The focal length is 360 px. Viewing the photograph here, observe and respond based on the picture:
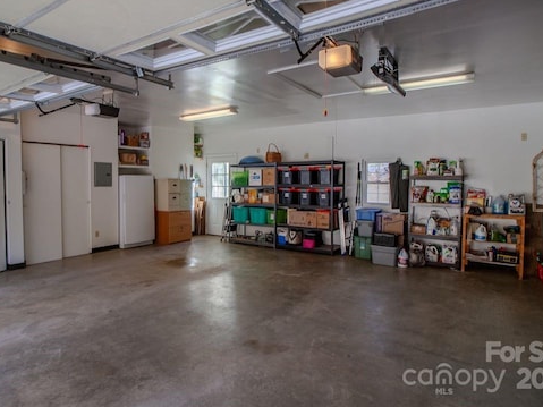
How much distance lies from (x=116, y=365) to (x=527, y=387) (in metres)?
3.10

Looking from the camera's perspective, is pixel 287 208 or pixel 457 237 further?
pixel 287 208

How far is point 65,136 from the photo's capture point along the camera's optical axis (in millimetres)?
6290

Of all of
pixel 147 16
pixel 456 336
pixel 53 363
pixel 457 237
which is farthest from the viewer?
pixel 457 237

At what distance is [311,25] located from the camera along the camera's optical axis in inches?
94.4

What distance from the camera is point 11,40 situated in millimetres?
2169

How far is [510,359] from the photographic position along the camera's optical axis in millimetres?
3209

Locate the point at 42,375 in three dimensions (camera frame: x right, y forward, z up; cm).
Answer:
(-174, 261, -131)

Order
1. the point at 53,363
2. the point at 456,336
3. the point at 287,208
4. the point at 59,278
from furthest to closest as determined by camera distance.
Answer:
the point at 287,208 > the point at 59,278 > the point at 456,336 > the point at 53,363

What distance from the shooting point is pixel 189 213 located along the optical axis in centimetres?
841

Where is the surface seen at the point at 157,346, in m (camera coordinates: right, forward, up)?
(-1.02, 3.14, -1.27)

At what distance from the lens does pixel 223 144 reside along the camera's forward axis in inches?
363

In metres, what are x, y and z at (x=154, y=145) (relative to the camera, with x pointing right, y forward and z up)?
(-2.69, 8.09, 1.32)

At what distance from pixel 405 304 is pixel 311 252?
3.17 meters

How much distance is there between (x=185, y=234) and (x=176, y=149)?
6.78 ft

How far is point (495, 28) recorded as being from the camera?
10.6ft

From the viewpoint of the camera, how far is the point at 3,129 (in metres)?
5.29

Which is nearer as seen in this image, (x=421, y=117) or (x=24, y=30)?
(x=24, y=30)

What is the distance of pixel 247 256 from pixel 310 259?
3.89 feet

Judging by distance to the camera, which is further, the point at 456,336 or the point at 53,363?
the point at 456,336

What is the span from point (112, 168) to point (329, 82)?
4.75 metres

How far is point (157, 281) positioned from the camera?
5.07 metres

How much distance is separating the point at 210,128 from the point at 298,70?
185 inches
